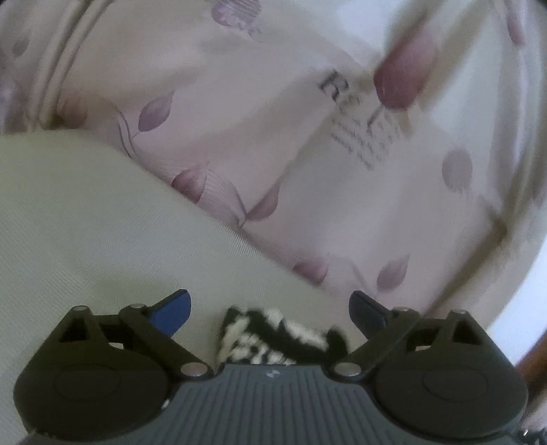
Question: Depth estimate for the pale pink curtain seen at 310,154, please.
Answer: 14.0 in

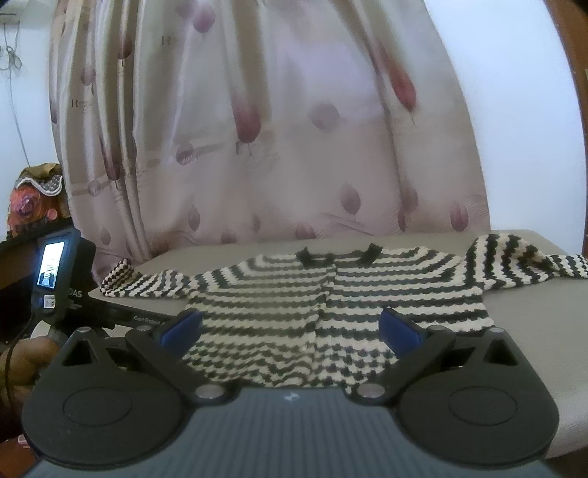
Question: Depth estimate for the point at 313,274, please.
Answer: 21.0 in

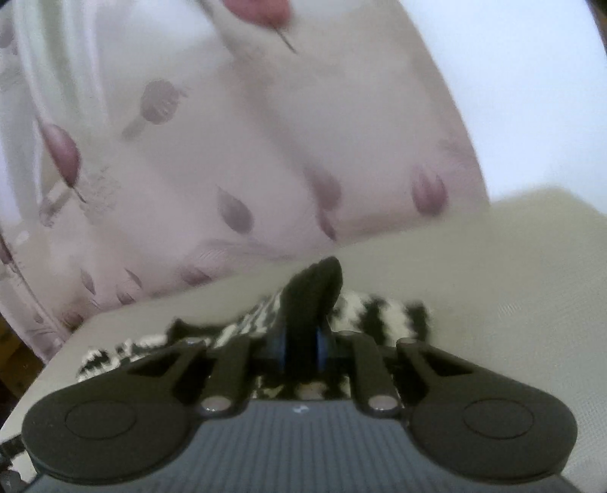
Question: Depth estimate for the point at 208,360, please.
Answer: 3.2 in

